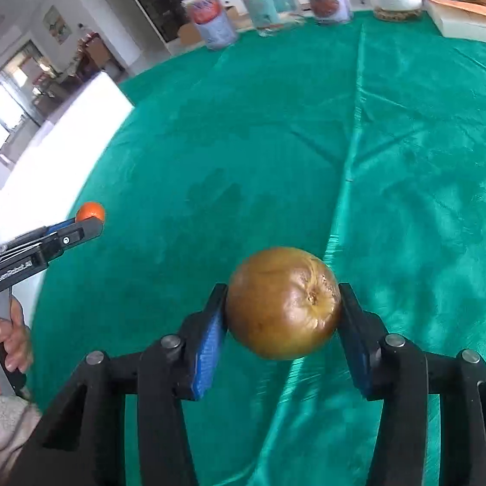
<question>Does a 0.02 metres opening suffice to grasp the brownish-green fruit across its width? (Y/N)</question>
<answer>N</answer>
